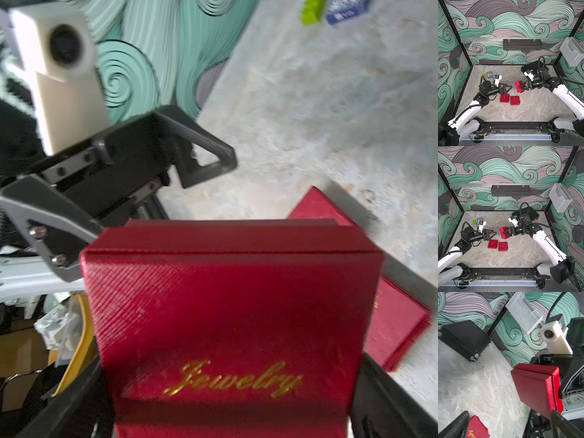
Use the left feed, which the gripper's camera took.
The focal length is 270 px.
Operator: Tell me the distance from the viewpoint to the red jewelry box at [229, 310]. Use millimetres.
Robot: 67 mm
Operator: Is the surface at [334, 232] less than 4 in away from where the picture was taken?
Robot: yep
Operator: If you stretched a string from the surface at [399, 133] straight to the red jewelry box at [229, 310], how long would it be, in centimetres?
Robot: 36.4 cm
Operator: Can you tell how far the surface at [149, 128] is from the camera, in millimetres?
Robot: 222 mm
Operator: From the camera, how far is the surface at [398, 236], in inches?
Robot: 11.9 in
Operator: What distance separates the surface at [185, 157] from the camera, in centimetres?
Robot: 23.2 cm
